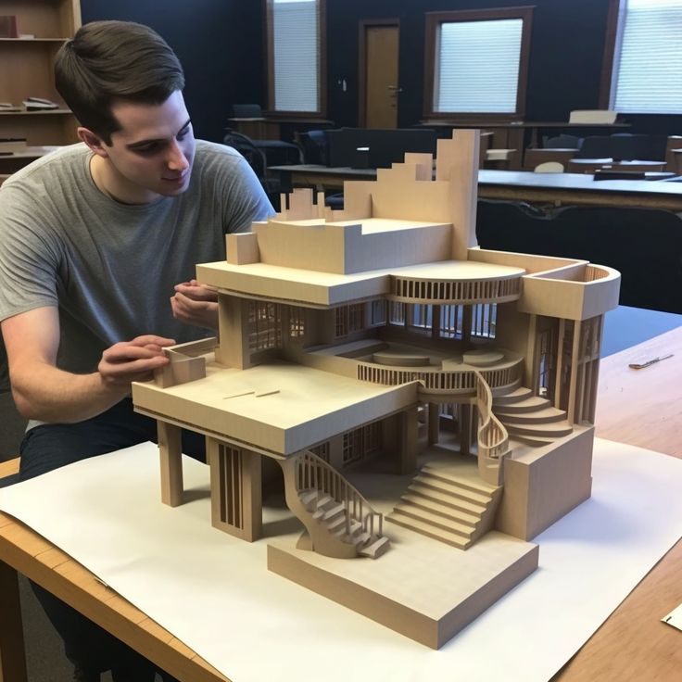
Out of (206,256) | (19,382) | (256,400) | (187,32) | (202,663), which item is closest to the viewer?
(202,663)

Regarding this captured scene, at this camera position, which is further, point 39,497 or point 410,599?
point 39,497

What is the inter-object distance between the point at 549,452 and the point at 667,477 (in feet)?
1.70

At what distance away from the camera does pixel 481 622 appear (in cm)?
136

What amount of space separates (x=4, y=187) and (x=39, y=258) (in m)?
0.33

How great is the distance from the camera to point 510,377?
1.76 meters

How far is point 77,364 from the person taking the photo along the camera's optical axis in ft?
8.41

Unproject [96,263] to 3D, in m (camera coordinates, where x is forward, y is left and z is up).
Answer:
(2.49, 0.77, 0.25)

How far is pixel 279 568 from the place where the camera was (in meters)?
1.50

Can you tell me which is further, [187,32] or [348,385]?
[187,32]

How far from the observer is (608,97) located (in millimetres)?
12219

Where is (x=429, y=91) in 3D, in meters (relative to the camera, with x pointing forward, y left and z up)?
(14.23, -1.60, 4.52)

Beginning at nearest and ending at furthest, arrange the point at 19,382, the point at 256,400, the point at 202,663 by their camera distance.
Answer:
the point at 202,663 → the point at 256,400 → the point at 19,382

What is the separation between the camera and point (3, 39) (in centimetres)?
753

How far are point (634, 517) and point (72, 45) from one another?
1.89 meters

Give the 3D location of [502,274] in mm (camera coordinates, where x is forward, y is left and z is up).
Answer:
(1730, -356, 146)

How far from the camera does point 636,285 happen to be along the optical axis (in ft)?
17.0

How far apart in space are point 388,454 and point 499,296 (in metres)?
0.50

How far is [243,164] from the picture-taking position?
2.80m

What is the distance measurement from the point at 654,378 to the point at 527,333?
1122mm

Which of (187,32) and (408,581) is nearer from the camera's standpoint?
(408,581)

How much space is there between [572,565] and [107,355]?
3.56 feet

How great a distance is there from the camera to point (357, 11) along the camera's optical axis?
48.9ft
